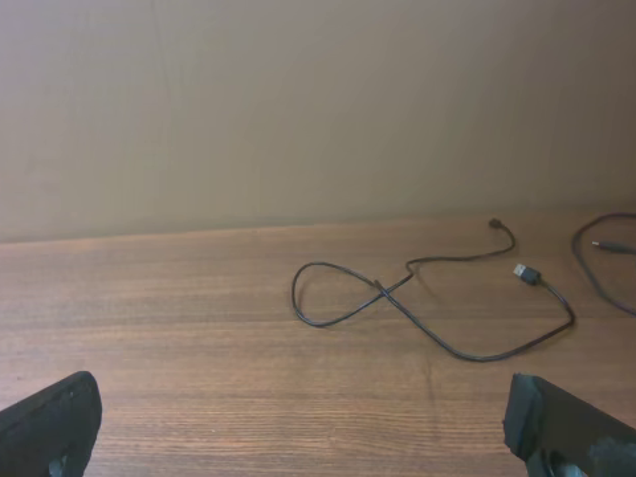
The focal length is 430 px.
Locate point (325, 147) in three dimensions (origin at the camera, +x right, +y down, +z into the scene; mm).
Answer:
(10, -127, 601)

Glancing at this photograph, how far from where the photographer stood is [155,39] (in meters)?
0.544

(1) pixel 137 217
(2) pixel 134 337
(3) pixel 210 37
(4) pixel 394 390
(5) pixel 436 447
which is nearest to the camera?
(5) pixel 436 447

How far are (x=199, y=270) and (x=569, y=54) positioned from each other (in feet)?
1.762

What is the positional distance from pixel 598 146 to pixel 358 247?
14.09 inches

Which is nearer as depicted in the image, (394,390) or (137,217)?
(394,390)

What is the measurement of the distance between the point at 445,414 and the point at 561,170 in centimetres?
44.3

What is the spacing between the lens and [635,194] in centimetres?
61.2

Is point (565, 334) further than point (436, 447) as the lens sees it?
Yes

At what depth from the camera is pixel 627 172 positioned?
0.600m

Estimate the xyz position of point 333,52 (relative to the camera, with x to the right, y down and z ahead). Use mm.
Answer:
(19, -237, 546)

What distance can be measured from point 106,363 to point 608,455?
410 millimetres

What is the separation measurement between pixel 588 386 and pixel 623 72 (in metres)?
0.433

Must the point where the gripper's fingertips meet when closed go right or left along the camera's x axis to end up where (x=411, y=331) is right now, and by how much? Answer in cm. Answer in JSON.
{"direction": "right", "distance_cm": 8.7}

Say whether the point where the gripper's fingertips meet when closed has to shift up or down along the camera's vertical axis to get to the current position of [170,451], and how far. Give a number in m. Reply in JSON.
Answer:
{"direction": "down", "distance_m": 0.115}

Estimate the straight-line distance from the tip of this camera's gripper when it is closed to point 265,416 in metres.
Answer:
0.249

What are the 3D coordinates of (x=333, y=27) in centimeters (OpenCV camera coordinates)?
(1.9, -26.3, 53.2)

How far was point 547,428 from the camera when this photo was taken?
0.083 metres

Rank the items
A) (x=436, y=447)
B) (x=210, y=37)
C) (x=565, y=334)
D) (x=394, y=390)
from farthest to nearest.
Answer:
(x=210, y=37) > (x=565, y=334) > (x=394, y=390) > (x=436, y=447)

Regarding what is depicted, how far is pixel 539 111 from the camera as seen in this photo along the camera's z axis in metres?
0.570

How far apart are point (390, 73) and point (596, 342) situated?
1.260 feet

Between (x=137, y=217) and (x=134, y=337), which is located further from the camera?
(x=137, y=217)

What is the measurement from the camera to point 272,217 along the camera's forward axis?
2.138ft

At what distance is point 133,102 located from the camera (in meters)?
0.582

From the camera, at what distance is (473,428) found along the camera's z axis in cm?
29.7

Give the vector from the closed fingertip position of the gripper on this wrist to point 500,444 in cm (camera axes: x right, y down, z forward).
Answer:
(12.2, 10.2, 19.0)

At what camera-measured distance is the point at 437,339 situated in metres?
0.381
